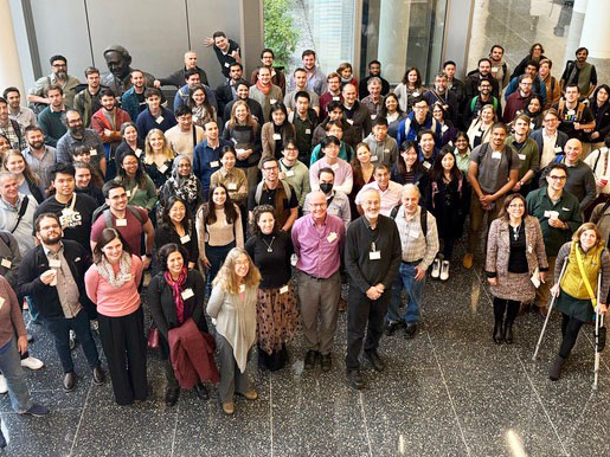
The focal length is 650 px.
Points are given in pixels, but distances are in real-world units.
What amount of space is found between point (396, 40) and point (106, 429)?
8.40 m

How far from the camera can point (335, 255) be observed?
5522mm

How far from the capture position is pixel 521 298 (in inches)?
237

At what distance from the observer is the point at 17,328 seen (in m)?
4.96

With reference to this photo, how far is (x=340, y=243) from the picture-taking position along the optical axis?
555cm

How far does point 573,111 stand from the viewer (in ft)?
27.8

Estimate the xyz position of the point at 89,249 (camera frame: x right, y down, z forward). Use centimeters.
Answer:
(-201, 19, 598)

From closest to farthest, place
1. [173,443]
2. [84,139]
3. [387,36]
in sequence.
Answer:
[173,443]
[84,139]
[387,36]

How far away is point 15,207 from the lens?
5869 millimetres

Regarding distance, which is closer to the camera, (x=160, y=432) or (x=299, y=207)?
(x=160, y=432)

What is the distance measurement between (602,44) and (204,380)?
586 inches

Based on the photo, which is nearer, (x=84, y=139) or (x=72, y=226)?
(x=72, y=226)

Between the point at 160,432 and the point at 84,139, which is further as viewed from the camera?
the point at 84,139

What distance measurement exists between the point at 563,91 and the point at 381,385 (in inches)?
243

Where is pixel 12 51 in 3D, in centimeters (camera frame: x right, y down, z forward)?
(-429, -260, 935)

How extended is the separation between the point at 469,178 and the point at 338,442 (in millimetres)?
3516

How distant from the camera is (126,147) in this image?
7.15m

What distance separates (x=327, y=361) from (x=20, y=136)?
4508 millimetres

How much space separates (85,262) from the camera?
5.43 metres

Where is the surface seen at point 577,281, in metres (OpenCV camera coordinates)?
(2.31, 0.45, 5.58)

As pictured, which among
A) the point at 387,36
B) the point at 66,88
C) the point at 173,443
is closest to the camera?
the point at 173,443

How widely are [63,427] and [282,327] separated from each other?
6.50ft

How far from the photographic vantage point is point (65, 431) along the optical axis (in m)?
5.18
